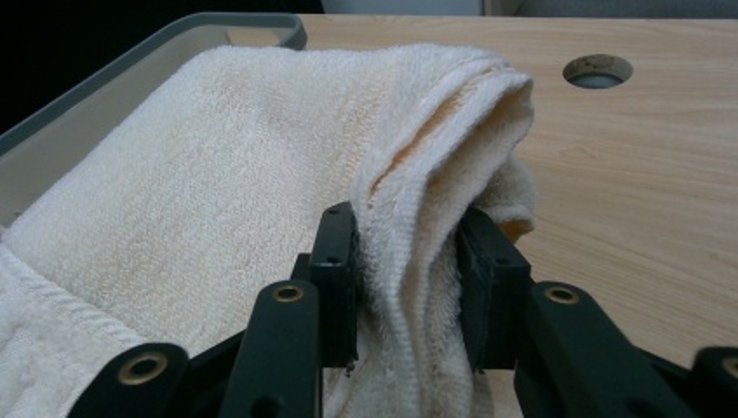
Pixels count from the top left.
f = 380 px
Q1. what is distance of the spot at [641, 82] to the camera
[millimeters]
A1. Around 283 millimeters.

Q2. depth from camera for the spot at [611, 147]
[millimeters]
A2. The camera is 252 millimeters from the spot at [611, 147].

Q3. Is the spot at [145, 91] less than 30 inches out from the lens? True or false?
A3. True.

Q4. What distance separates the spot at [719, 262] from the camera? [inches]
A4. It's 7.4 inches away.

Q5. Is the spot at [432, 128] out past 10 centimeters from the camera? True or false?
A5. False.

